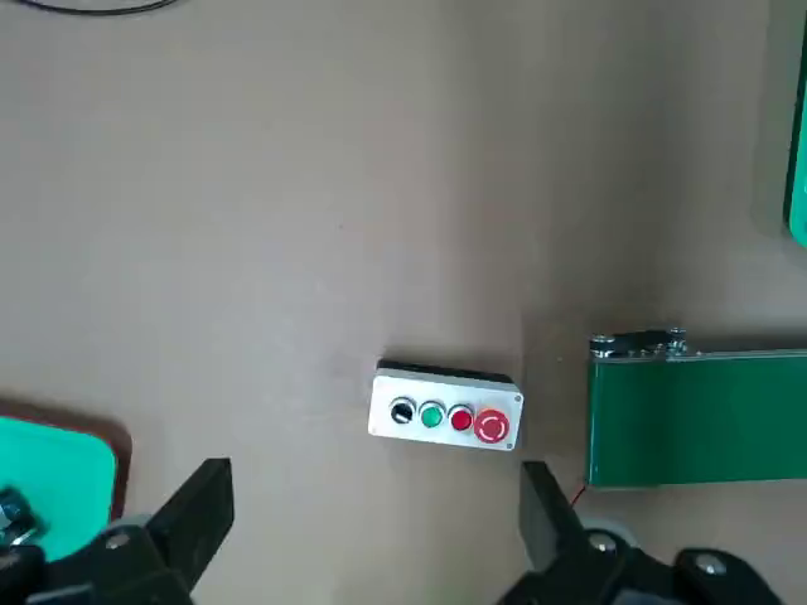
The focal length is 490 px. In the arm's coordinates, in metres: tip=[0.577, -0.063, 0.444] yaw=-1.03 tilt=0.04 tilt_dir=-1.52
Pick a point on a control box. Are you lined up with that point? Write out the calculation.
Control box: at (430, 403)
Spot straight below the gripper: (393, 298)
Error right in the picture ≈ 0.040 m
Error up in the picture ≈ -0.109 m
Picture right, in the arm's axes = (cos(yaw), sin(yaw)) = (cos(-1.03), sin(-1.03)) = (0.515, -0.857)
Picture up, in the arm's axes = (-sin(yaw), cos(yaw)) = (0.857, 0.515)
Move = error right × picture right + error up × picture up = 0.040 × (0.515, -0.857) + (-0.109) × (0.857, 0.515) = (-0.073, -0.090) m
New position = tip + move = (0.577, -0.063) + (-0.073, -0.090) = (0.504, -0.153) m
Length of the move = √((-0.073)² + (-0.090)²) = 0.116 m
Lined up (within 0.02 m)? 0.116 ≥ 0.02, so no
